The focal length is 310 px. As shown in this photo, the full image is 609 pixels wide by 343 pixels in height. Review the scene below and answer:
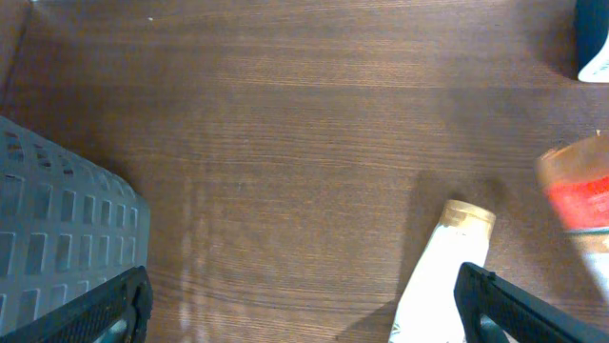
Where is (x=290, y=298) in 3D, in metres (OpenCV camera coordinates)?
(-0.016, 0.140, 0.342)

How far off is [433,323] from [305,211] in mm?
173

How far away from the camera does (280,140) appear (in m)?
0.390

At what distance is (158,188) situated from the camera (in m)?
0.394

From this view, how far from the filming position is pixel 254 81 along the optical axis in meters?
0.416

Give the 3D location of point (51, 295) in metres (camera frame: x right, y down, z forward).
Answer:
(-0.181, 0.088, 0.218)

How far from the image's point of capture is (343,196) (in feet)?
1.193

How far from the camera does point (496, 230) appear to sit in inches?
13.16

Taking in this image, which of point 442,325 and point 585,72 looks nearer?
point 442,325

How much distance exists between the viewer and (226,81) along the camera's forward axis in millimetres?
421

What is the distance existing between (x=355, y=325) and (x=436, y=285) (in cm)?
9.5

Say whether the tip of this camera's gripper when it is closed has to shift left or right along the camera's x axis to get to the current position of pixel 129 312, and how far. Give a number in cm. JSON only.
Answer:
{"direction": "left", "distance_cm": 4.7}

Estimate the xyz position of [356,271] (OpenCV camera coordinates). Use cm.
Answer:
(5.6, 10.9, 34.1)

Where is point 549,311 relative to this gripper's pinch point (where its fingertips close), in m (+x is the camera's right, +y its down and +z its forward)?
(0.052, -0.005, -0.031)

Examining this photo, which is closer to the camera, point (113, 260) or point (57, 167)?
point (57, 167)

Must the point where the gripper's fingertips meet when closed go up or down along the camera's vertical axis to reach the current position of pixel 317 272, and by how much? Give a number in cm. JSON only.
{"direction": "down", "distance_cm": 7.9}

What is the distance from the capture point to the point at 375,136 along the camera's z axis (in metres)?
0.377

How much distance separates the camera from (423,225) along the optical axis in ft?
1.132

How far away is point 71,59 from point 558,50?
671 millimetres

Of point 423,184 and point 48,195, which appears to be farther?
point 423,184

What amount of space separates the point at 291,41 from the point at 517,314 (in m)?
0.419

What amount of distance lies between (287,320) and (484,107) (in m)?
0.338

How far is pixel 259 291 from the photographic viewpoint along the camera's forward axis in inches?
13.72

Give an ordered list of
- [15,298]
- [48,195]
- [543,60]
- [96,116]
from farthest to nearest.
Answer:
[96,116] → [543,60] → [48,195] → [15,298]

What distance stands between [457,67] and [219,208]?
0.344 metres

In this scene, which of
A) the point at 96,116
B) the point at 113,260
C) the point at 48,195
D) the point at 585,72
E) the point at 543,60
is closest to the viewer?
the point at 48,195

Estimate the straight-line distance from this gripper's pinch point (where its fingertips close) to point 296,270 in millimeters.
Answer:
266
